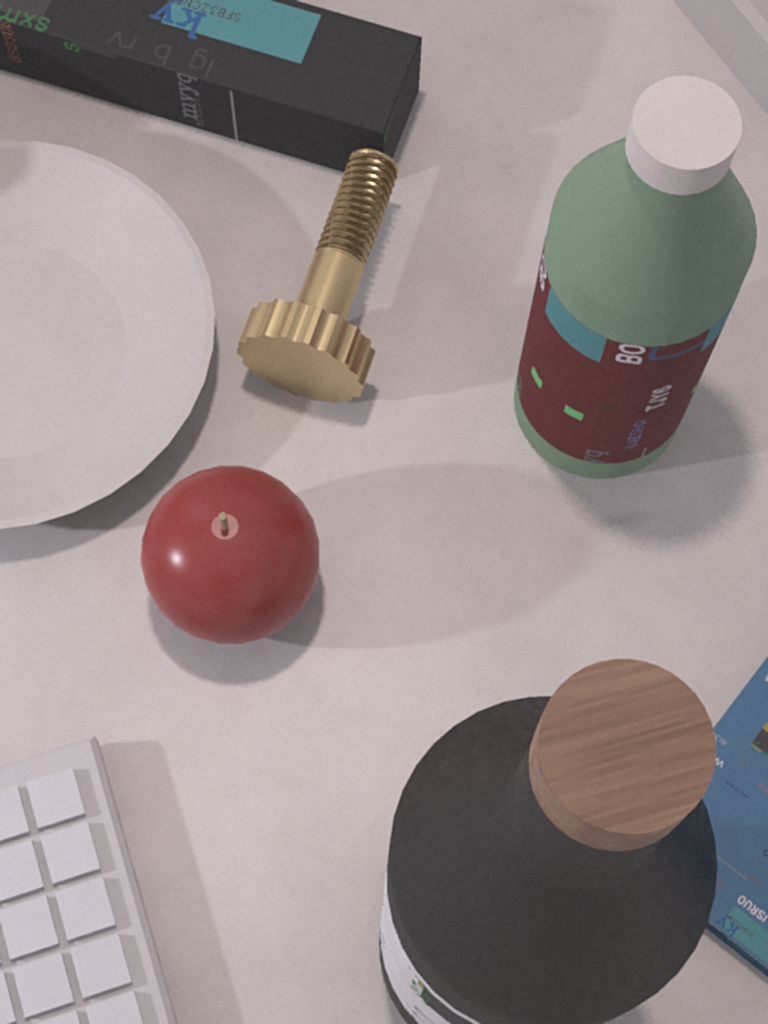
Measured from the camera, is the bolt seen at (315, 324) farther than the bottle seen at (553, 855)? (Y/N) Y.
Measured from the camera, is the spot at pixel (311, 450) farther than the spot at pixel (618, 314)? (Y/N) Y.
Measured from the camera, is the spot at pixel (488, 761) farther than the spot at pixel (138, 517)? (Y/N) N.
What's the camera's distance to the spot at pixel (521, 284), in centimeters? Around 65.6 centimeters.
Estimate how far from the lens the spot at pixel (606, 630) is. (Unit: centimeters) 60.8 centimeters.
